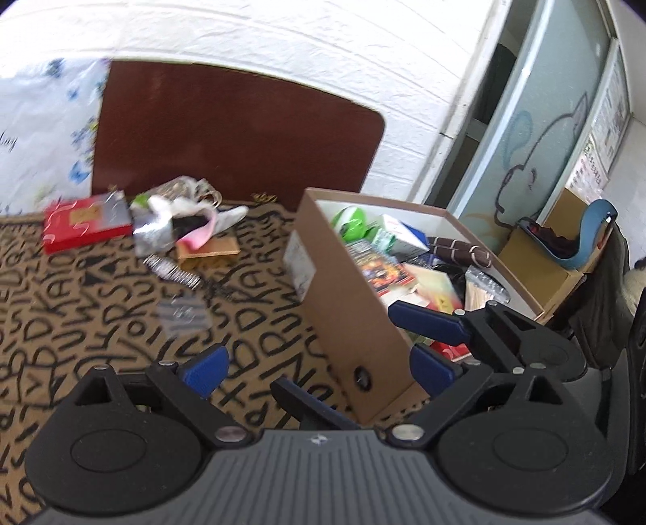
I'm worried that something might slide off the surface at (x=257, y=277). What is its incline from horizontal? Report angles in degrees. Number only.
0
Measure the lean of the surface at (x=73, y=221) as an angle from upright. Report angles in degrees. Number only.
90
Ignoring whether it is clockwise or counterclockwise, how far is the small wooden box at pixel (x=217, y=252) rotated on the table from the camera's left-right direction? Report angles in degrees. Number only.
28
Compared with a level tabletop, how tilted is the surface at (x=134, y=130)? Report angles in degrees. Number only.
86
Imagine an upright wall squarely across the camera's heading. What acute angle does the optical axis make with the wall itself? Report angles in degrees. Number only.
54
